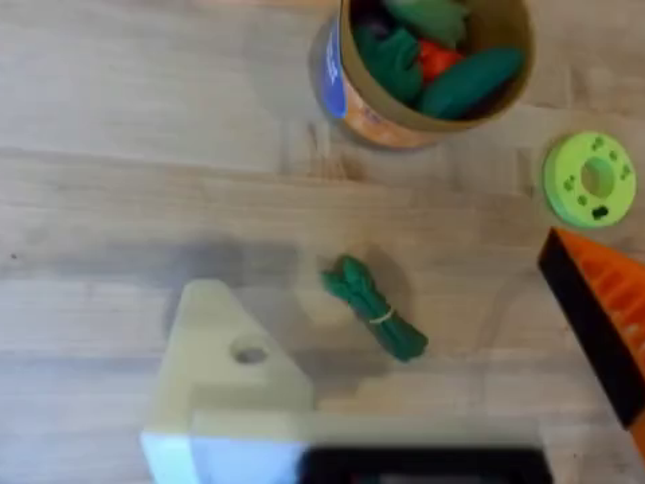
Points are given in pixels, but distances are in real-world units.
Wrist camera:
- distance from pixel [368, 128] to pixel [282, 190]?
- ~7.7 cm.
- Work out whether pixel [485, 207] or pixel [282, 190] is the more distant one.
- Pixel [485, 207].
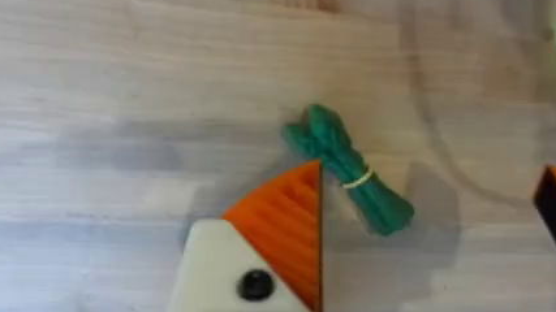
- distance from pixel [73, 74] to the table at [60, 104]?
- ~1.9 cm.
